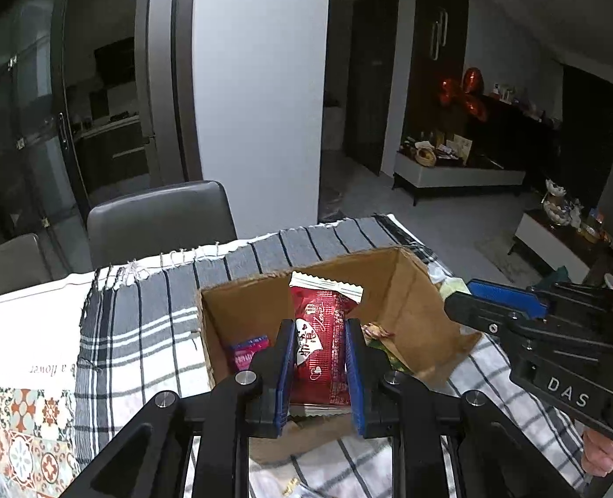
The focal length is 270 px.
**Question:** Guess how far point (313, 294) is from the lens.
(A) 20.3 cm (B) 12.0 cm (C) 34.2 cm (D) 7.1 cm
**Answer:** B

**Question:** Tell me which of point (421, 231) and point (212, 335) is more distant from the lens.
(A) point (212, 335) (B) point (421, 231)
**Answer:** B

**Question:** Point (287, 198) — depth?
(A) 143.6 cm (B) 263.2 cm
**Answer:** A

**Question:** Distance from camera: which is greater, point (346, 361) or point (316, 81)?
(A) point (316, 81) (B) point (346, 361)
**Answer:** A

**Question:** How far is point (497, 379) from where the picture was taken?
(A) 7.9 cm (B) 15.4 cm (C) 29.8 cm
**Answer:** C

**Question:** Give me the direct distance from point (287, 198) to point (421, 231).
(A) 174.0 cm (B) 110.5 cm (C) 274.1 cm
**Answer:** B

